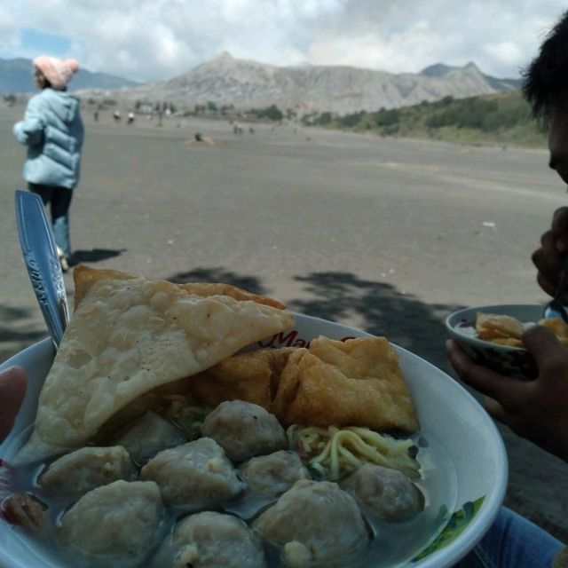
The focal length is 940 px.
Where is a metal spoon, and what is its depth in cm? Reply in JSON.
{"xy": [43, 262], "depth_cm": 39.9}
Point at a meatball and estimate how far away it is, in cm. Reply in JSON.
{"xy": [315, 521], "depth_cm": 31.5}
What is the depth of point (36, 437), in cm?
35.8
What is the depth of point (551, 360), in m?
0.42
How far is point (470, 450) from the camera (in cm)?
36.3
